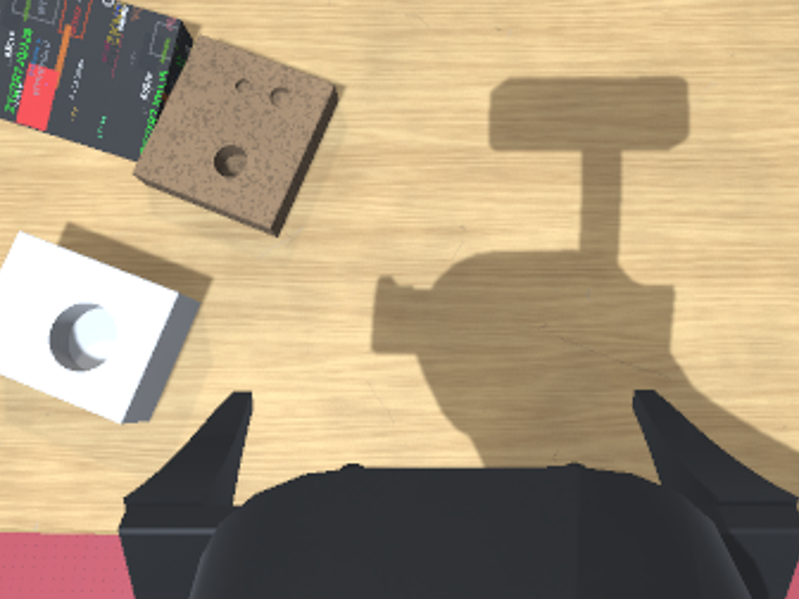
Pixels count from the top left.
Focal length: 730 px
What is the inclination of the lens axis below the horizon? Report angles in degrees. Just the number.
82
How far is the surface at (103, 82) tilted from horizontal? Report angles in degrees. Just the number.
18
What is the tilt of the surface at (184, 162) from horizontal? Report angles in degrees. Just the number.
0
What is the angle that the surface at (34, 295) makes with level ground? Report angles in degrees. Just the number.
0
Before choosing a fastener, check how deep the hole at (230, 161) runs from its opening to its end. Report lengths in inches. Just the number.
0.5
